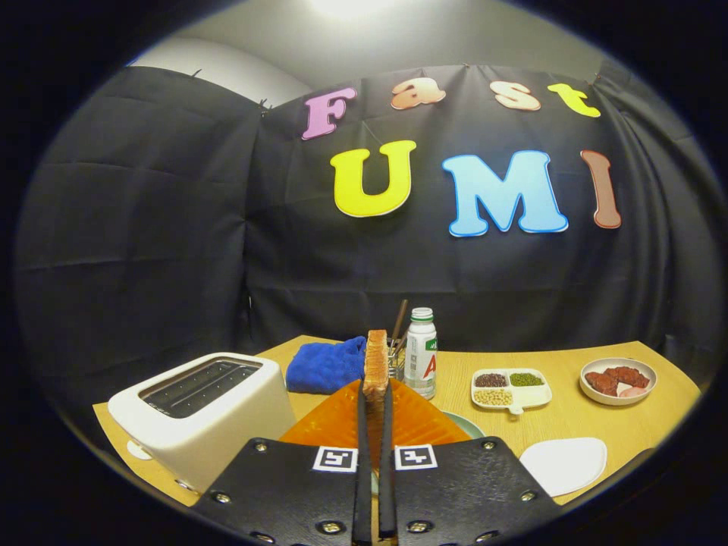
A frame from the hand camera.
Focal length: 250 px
(1) Tell me how far into the scene pixel (x=279, y=409) sits, measured from the camera. Give it in inches.
Solution: Seen from the camera, pixel (x=279, y=409) lies at a depth of 9.2in.
(2) At what distance from the camera does the white toaster @ (x=206, y=413) appear in inches?
Solution: Looking through the camera, the white toaster @ (x=206, y=413) is about 5.5in away.
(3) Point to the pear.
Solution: I can't answer that: there isn't a pear in the photo.
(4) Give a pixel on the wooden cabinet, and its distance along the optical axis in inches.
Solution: I can't answer that: there isn't a wooden cabinet in the photo.
